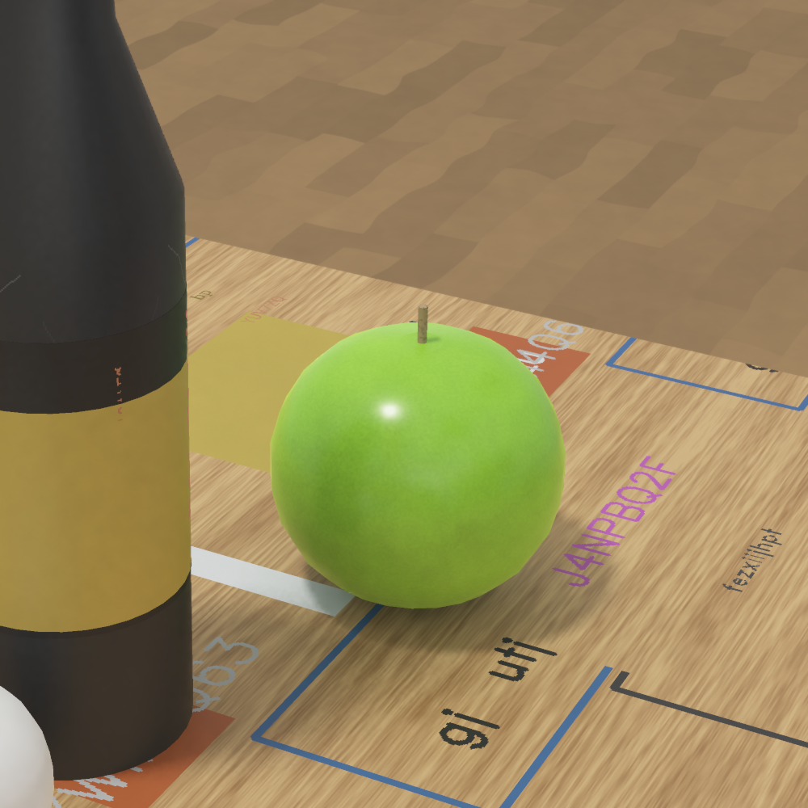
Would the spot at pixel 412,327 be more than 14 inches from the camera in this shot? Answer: Yes
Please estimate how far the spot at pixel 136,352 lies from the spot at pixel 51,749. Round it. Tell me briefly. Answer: ~4 inches
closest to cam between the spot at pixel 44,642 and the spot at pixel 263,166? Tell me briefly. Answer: The spot at pixel 44,642 is nearer.
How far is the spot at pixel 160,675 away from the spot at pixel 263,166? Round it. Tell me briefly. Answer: I'd say 80 inches.
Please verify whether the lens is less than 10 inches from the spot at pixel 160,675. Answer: No
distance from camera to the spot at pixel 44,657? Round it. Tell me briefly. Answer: The depth is 20 inches.
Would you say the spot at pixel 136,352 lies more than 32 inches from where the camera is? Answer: No
